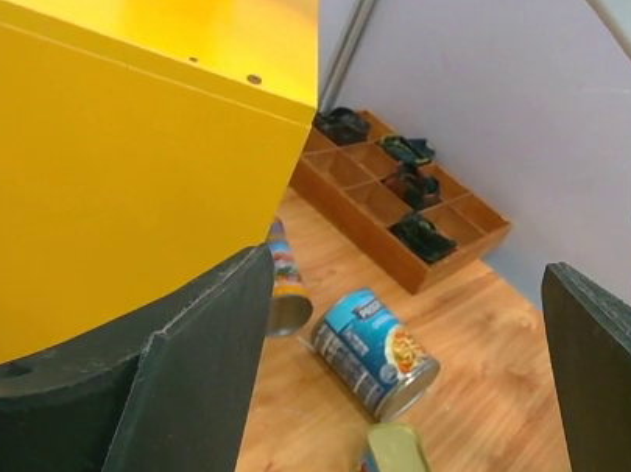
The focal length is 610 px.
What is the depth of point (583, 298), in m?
0.113
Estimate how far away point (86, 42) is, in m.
0.295
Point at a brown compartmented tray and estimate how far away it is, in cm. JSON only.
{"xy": [356, 207], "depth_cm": 84.1}
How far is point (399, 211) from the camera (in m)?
0.887
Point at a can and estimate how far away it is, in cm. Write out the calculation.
Location: (359, 337)
Edges: (332, 307), (415, 401)
Size in pixels = √((415 − 332)² + (401 − 307)²) = 125 px
Real size ≈ 13.1 cm
Depth = focal length × real size ÷ size in pixels = 610 × 13.1 ÷ 125 = 63.9 cm
